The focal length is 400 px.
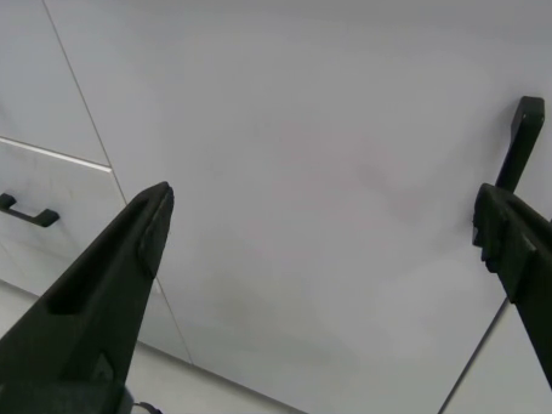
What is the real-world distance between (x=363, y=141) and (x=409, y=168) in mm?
36

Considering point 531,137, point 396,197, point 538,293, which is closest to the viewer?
point 538,293

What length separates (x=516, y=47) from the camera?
0.638 feet

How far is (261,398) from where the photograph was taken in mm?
631

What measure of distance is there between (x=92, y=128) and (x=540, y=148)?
1.240ft

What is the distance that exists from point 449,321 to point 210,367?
426 millimetres

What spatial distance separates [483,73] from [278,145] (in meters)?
0.148

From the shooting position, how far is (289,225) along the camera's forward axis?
35.0 cm

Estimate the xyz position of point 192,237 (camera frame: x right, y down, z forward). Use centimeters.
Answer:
(-8.9, 3.2, 42.9)

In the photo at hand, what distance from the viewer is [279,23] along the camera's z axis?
243mm

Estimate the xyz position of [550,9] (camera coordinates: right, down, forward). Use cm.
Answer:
(13.1, -9.5, 17.9)

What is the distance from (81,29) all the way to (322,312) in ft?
1.100

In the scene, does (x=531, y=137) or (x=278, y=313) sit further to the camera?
(x=278, y=313)

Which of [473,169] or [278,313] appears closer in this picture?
[473,169]

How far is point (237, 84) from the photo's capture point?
0.935 feet

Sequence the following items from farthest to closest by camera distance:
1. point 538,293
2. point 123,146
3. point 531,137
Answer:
1. point 123,146
2. point 531,137
3. point 538,293

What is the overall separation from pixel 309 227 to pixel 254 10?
0.175 metres

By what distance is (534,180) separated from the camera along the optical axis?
0.755 ft

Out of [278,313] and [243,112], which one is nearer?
[243,112]

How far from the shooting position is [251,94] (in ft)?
0.933

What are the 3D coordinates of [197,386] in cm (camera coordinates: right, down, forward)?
(-13.3, 30.4, 67.5)

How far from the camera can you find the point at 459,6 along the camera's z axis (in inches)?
7.67

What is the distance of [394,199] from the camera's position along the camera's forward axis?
0.933 ft
